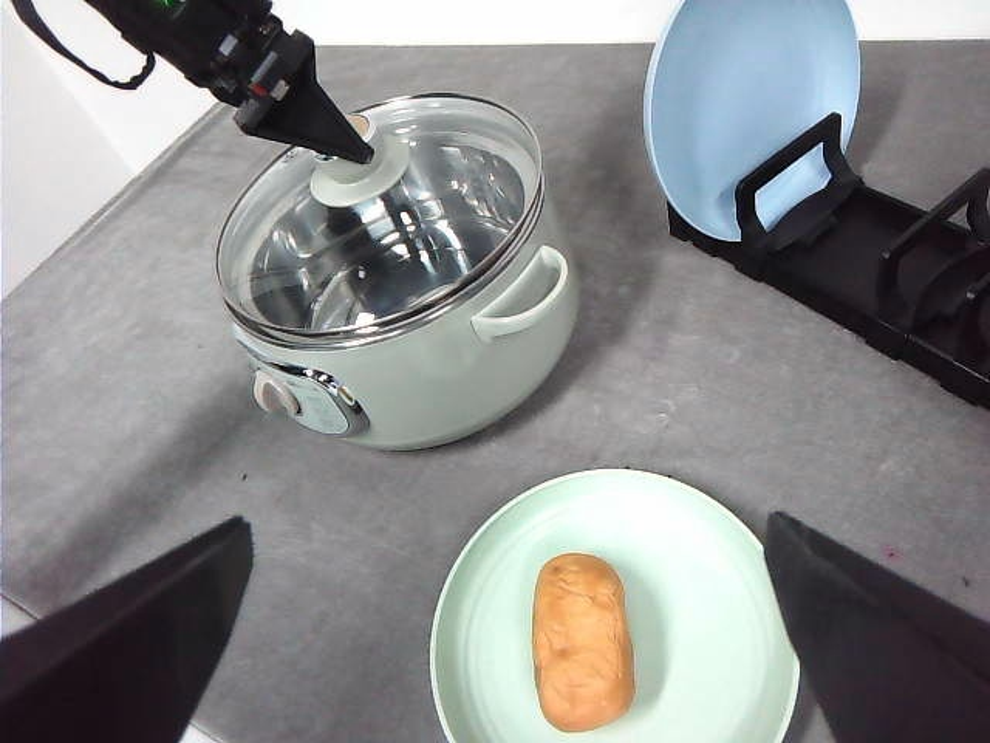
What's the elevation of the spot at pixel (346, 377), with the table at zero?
approximately 10.8 cm
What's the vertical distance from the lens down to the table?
approximately 41.4 cm
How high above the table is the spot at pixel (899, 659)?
approximately 32.3 cm
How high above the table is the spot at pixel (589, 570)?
approximately 4.8 cm
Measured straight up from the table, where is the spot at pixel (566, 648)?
approximately 5.2 cm
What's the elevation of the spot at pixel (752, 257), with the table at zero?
approximately 2.1 cm
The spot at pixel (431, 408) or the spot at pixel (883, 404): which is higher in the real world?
the spot at pixel (431, 408)
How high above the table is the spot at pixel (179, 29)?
approximately 28.7 cm
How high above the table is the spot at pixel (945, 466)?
approximately 0.0 cm
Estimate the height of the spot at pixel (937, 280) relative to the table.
approximately 2.7 cm
